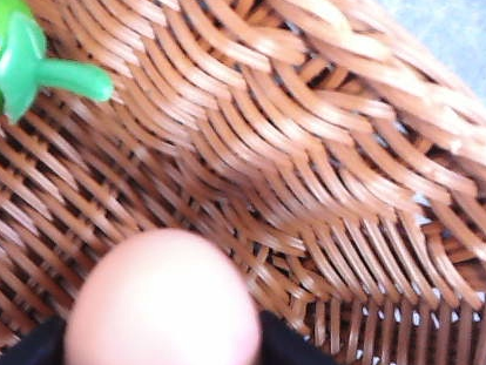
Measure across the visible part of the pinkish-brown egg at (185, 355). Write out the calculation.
Actual span ≈ 3.8 cm
Edges: (66, 355), (257, 355)
Span in pixels = 257 - 66 = 191 px
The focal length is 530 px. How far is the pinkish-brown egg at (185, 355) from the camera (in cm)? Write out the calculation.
Distance = focal length · actual span / span in pixels = 530 · 3.8 / 191 = 10.5 cm
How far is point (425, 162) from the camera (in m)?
0.102
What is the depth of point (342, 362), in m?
0.143
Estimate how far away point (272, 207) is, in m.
0.136
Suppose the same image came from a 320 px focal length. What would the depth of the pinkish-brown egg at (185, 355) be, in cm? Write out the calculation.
Distance = focal length · actual span / span in pixels = 320 · 3.8 / 191 = 6.4 cm
